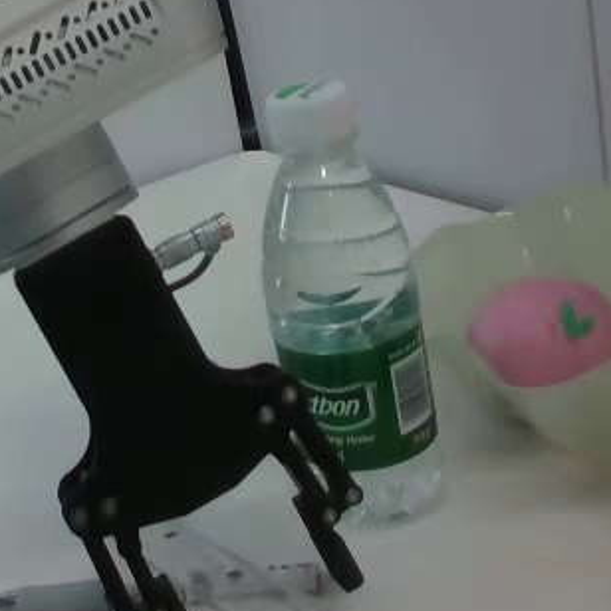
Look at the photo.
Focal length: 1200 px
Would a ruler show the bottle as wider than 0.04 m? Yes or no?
yes
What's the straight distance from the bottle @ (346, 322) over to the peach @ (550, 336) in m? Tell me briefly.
approx 0.108 m
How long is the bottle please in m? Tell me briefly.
Best guess, 0.182 m.
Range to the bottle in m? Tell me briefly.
I'd estimate 0.456 m.
